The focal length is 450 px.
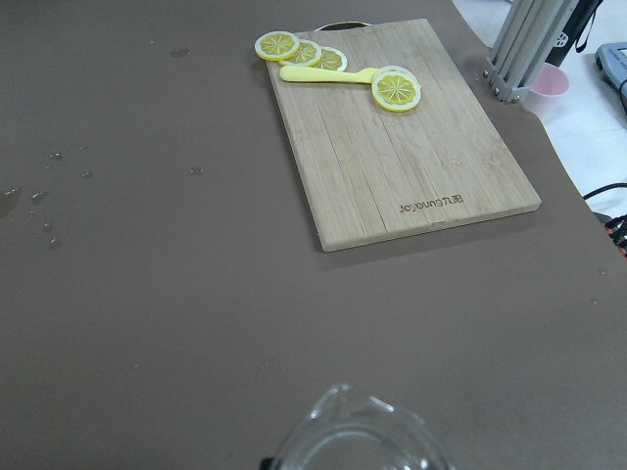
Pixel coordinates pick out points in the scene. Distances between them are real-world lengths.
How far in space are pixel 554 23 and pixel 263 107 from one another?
1.099ft

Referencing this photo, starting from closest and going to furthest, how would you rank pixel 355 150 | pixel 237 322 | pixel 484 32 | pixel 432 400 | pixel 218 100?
1. pixel 432 400
2. pixel 237 322
3. pixel 355 150
4. pixel 218 100
5. pixel 484 32

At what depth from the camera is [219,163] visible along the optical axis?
1.649ft

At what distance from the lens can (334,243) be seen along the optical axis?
44.0 cm

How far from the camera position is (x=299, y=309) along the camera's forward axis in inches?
16.39

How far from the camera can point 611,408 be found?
38.5 cm

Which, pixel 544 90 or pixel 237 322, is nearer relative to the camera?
pixel 237 322

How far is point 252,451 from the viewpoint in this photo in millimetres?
352

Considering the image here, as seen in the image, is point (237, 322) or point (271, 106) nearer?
point (237, 322)

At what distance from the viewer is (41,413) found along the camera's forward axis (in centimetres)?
35.7

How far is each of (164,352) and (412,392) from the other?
0.215 m

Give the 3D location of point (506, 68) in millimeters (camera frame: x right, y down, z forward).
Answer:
(235, -202, 552)

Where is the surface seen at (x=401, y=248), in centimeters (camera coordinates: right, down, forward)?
(8.7, 1.5, 45.8)

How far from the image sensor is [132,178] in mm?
485

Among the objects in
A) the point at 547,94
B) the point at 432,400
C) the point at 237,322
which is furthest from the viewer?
the point at 547,94

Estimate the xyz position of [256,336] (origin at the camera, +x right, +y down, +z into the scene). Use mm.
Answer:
(-52, 91, 401)

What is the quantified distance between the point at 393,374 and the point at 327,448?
0.083m

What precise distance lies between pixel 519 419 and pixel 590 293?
0.504 feet

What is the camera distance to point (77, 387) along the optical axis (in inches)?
14.53

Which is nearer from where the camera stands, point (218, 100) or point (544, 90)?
point (218, 100)

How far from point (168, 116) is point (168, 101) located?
0.025m

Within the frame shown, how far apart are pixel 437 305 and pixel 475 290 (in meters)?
0.043

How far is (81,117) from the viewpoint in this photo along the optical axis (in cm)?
52.7
